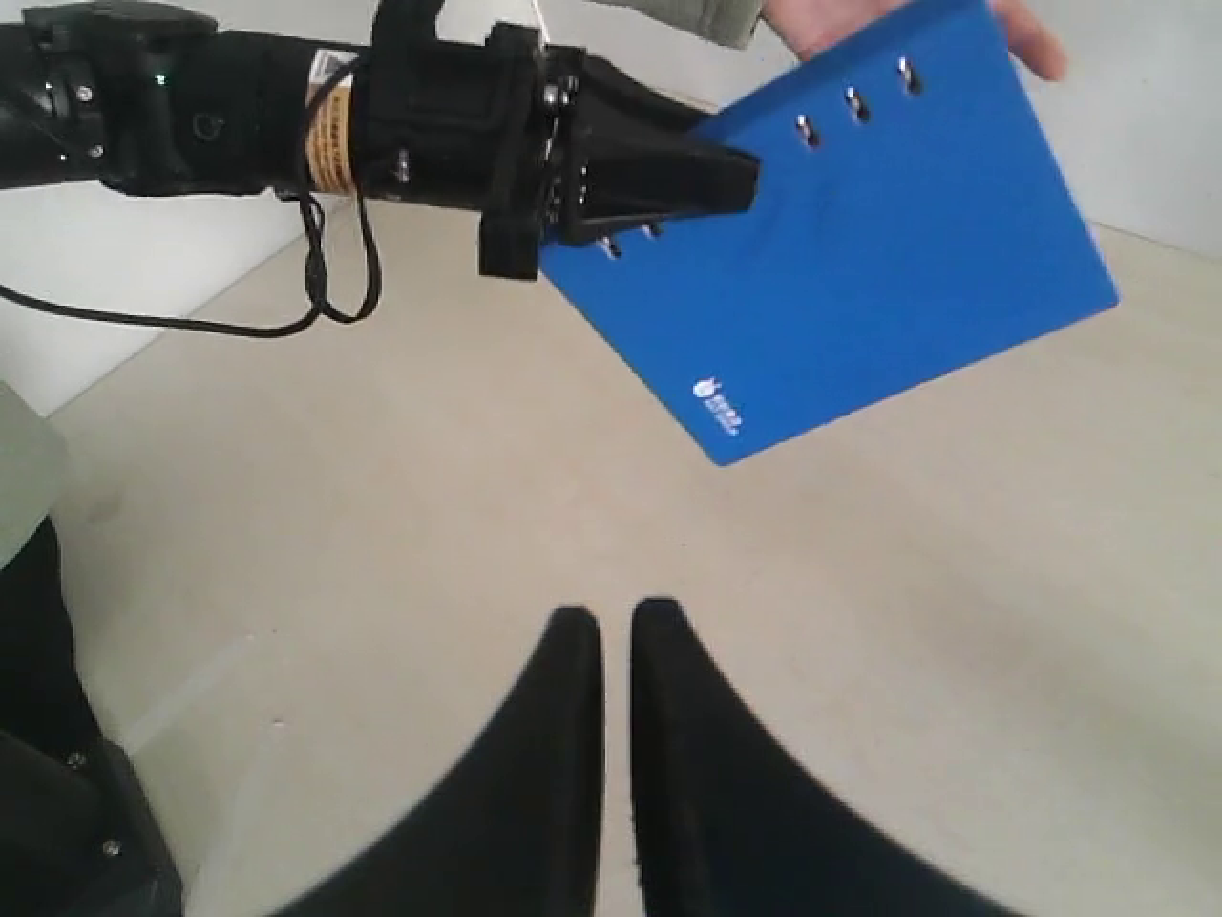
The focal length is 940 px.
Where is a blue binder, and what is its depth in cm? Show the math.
Position in the image: (913, 243)
Opposite edges: (603, 336), (1045, 140)
Size in the image = √((1045 − 603)² + (336 − 140)²) = 484 px
Real size ≈ 17.2 cm
Depth = focal length × real size / size in the image = 940 × 17.2 / 484 = 33.4 cm
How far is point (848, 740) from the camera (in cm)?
47.7
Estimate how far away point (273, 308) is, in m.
0.869
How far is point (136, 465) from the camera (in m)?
0.768
